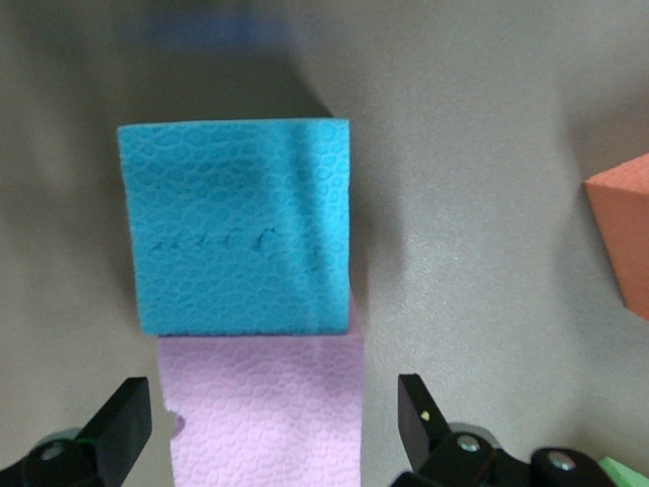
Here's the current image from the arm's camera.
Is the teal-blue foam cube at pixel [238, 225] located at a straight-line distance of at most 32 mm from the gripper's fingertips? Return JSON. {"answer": false}
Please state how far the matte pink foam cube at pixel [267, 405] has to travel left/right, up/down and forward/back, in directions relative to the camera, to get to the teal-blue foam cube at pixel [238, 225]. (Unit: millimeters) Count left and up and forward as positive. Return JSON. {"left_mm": 7, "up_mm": 55, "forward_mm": -10}
